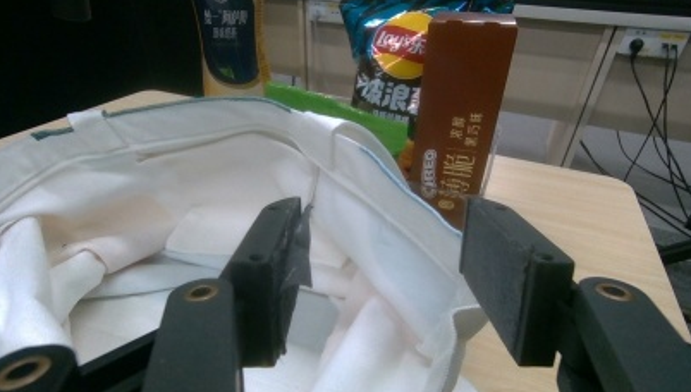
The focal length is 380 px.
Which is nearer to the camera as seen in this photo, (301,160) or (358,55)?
(301,160)

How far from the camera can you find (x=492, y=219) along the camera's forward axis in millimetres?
87

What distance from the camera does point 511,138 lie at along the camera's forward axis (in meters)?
2.091

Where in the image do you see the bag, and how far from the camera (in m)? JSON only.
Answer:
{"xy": [389, 226], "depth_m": 0.191}

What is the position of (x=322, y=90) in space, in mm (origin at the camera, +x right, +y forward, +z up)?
(-109, 1774, 499)

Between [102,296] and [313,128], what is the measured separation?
21.5 centimetres

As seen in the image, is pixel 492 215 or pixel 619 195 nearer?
pixel 492 215

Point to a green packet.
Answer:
(337, 110)

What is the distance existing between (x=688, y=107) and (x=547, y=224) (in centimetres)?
132.7

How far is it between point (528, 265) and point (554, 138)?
6.362 feet

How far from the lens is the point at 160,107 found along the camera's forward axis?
9.45 inches

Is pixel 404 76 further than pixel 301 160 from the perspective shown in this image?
Yes

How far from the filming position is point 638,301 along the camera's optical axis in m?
0.061

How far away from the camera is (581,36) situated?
1.299 metres

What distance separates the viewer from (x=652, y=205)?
5.107 ft

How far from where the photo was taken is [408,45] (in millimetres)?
316

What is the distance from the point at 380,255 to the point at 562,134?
1634mm

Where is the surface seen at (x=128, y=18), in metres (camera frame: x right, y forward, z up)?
(-0.772, 1.333, 0.632)

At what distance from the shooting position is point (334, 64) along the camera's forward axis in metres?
1.682
